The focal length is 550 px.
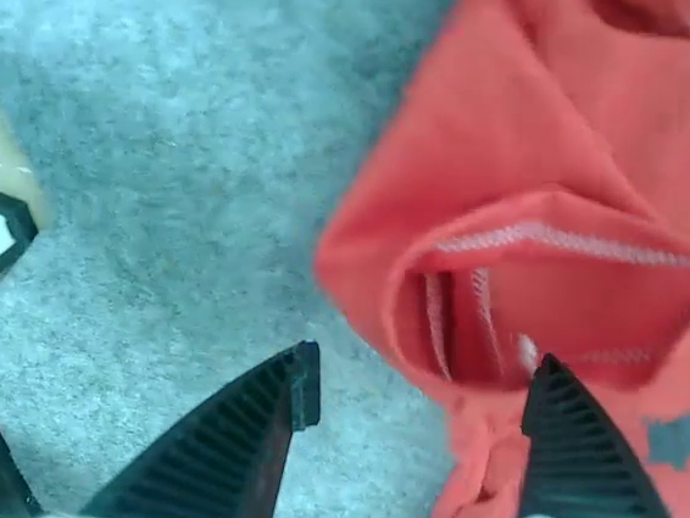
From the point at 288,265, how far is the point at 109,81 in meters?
0.076

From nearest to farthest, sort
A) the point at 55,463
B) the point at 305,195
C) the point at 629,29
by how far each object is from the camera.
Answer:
the point at 629,29 → the point at 305,195 → the point at 55,463

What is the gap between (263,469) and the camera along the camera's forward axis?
3.78 inches

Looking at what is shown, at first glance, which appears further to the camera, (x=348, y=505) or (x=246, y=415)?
(x=348, y=505)

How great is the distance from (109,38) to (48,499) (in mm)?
200

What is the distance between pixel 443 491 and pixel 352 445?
1.79 inches

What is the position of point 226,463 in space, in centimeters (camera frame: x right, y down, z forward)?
(-2.0, 3.4, 9.1)

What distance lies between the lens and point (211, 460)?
9.2 cm

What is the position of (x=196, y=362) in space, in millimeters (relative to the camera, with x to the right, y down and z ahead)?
(-55, 39, 205)

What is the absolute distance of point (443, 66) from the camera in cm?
14.1

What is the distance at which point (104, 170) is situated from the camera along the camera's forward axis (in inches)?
6.50

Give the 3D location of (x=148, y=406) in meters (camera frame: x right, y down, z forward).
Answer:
(-0.077, 0.058, 0.215)

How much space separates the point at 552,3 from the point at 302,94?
2.71 inches

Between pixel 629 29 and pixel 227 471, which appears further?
pixel 629 29

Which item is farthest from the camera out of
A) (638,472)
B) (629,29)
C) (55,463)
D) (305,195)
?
(55,463)

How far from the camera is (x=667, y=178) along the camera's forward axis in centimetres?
15.0

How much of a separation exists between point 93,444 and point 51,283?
0.077m

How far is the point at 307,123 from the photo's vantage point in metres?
0.164

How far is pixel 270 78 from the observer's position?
0.159 meters

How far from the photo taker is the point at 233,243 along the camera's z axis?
18.2 centimetres

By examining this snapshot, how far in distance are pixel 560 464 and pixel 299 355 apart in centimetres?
5.9

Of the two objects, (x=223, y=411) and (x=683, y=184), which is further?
(x=683, y=184)

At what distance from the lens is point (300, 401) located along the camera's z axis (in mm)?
120
